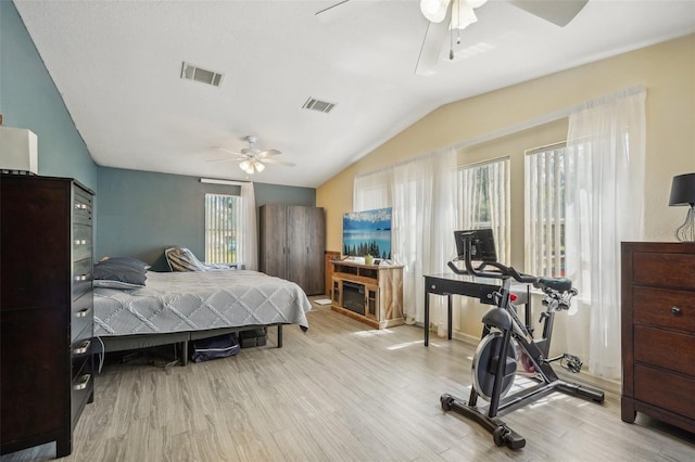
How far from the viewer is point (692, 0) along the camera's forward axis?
6.14 ft

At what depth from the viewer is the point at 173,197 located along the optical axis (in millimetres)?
5664

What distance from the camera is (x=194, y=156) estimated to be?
5012 mm

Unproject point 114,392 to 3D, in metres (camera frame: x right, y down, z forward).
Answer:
(-1.80, 1.24, 2.37)

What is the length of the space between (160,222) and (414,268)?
4549mm

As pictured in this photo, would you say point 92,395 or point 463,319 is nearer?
point 92,395

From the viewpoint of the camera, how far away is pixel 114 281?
9.02 ft

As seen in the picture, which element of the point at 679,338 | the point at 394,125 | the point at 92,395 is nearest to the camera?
the point at 679,338

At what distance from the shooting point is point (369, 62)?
2910mm

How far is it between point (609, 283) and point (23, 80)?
186 inches

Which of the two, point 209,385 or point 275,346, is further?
point 275,346

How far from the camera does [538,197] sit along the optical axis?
3.01m

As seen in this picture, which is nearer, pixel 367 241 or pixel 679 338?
pixel 679 338

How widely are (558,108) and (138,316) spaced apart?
4.15m

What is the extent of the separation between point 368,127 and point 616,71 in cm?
273

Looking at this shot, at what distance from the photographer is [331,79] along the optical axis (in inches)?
127

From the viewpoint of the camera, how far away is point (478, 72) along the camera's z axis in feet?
9.67

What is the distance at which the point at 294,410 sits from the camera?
213 centimetres

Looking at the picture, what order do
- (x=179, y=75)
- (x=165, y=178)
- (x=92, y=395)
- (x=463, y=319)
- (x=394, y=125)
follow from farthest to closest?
(x=165, y=178), (x=394, y=125), (x=463, y=319), (x=179, y=75), (x=92, y=395)

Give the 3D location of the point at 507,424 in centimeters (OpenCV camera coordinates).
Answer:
(104, 125, 198)

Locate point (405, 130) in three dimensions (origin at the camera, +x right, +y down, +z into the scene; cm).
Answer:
(87, -151, 461)

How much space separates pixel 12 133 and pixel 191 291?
178cm

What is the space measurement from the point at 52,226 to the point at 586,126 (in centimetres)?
381
